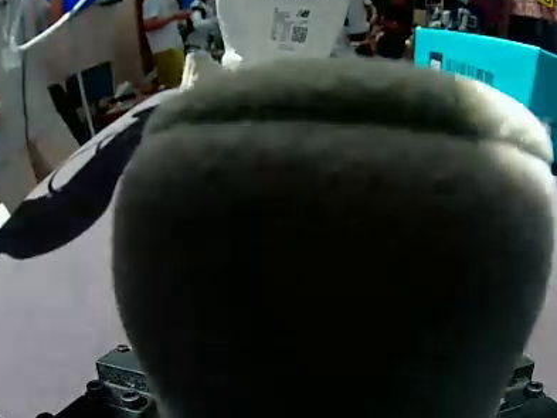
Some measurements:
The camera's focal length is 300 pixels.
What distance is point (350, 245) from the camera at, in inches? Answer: 1.3 in
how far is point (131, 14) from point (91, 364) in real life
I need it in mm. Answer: 4436 mm
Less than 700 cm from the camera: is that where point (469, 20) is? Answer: yes
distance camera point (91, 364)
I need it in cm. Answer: 12.2 cm
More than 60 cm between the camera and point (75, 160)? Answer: no
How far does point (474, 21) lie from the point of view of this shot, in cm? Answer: 301.0 cm
